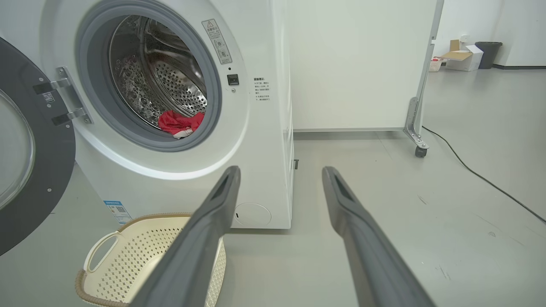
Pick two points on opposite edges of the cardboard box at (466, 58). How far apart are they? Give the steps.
True size ≈ 33.5 cm
Opposite edges: (448, 52), (479, 63)
Apparent size = √((479 − 448)² + (63 − 52)²) = 33 px
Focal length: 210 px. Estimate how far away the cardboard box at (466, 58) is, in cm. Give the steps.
Distance = focal length × true size ÷ apparent size = 210 × 33.5 ÷ 33 = 213.2 cm
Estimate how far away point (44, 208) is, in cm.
39.9
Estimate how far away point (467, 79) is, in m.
1.875
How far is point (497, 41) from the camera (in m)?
2.169
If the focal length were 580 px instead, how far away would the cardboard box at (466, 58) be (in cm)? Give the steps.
Distance = focal length × true size ÷ apparent size = 580 × 33.5 ÷ 33 = 588.8 cm
